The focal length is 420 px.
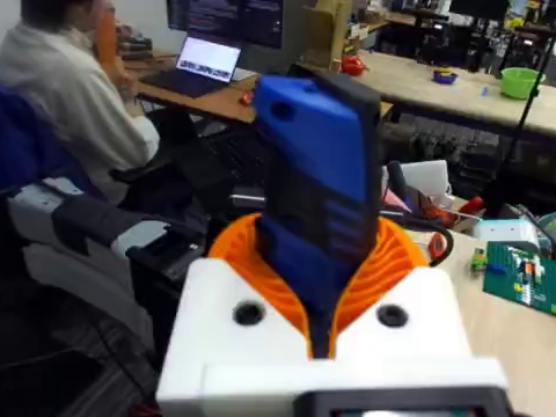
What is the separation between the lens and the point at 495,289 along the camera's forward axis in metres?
0.683

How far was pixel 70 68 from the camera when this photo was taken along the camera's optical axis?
1051 mm

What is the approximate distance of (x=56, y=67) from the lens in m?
1.044

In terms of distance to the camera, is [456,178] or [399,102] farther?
[456,178]

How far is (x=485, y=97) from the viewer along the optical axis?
2043 millimetres

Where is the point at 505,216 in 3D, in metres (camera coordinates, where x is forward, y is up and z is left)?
(0.984, -0.018, -0.547)

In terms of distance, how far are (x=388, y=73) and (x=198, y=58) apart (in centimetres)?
104.4

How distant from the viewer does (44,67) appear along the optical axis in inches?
41.00

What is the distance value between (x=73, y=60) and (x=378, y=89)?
55.07 inches

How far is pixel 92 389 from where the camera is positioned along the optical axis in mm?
1373

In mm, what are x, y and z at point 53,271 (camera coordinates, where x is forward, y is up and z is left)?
(497, -71, 252)

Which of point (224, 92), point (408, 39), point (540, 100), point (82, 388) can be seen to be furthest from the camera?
point (408, 39)

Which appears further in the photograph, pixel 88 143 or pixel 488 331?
pixel 88 143

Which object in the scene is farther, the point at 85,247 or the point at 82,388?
the point at 82,388

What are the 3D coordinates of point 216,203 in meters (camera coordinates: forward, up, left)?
(0.909, 0.011, 0.130)

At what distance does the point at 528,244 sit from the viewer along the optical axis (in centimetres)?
81.3

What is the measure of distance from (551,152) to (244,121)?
1.605 m

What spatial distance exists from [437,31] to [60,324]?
7.871 feet

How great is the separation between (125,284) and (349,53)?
2.312 meters

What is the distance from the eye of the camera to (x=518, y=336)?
0.598 metres

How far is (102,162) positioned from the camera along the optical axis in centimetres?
116.7

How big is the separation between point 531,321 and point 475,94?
1.741 m

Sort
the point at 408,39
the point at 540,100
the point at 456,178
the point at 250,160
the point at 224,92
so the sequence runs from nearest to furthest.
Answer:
the point at 250,160, the point at 224,92, the point at 540,100, the point at 456,178, the point at 408,39
